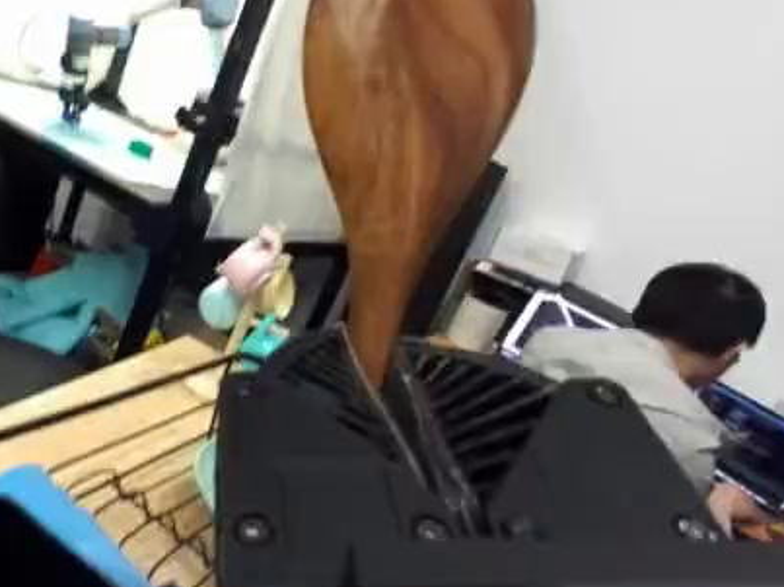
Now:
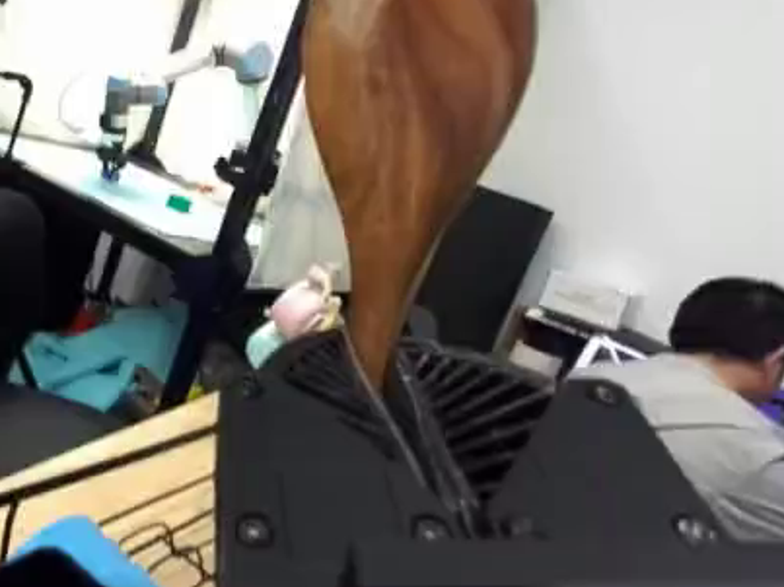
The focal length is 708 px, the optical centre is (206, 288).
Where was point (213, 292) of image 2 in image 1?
[172, 241]
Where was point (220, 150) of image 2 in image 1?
[183, 97]
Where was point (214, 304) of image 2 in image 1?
[174, 252]
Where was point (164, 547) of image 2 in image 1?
[111, 491]
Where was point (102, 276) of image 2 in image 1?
[63, 218]
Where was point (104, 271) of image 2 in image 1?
[65, 212]
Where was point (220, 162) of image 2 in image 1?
[182, 112]
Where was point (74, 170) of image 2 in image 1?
[35, 112]
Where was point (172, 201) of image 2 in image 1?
[133, 146]
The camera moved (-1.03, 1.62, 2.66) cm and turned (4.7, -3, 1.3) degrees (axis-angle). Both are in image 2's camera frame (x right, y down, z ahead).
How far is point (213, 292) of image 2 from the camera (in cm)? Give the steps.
In image 1: (172, 241)
Lens distortion: small
Without the rotation = (172, 241) rotated by (-4.7, 3, -1.3) degrees = (209, 300)
Parallax in y = 300 - 292 = 8 px, too small to triangulate
Depth by eye ≈ 156.7 cm
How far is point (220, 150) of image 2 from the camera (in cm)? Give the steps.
In image 1: (183, 97)
Lens distortion: small
Without the rotation = (183, 97) rotated by (-4.7, 3, -1.3) degrees = (217, 158)
Parallax in y = 158 - 150 = 8 px, too small to triangulate
Depth by eye ≈ 259.1 cm
